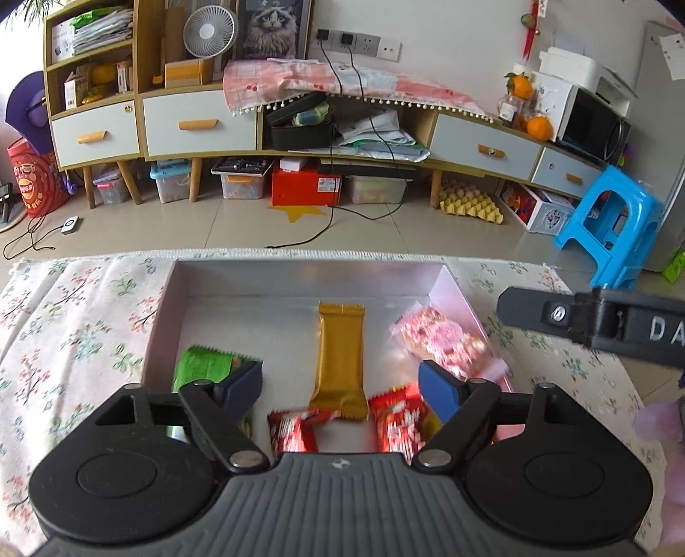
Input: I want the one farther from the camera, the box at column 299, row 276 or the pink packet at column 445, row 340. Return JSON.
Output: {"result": "box"}
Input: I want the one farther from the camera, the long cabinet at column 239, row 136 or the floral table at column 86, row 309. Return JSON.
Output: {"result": "long cabinet"}
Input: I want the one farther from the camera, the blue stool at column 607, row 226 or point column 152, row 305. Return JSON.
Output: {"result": "blue stool at column 607, row 226"}
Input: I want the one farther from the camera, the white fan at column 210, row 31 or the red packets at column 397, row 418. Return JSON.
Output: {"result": "white fan"}
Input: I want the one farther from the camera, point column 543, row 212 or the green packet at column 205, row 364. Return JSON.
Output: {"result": "point column 543, row 212"}
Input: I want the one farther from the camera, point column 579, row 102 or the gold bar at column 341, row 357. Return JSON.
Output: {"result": "point column 579, row 102"}
